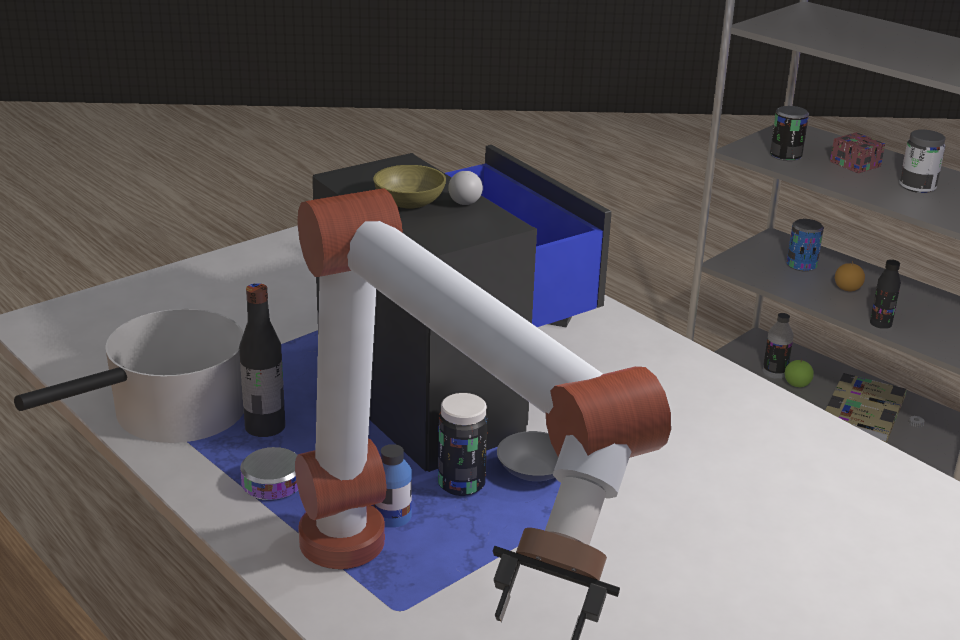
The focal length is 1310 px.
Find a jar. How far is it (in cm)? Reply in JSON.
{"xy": [462, 444], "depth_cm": 176.3}
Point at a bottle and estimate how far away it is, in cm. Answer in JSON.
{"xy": [396, 487], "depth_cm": 171.5}
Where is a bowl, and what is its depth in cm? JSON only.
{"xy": [528, 455], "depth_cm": 189.3}
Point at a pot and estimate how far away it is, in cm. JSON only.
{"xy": [166, 396], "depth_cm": 186.3}
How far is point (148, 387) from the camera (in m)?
1.86
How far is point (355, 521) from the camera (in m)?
1.67
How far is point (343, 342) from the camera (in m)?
1.49
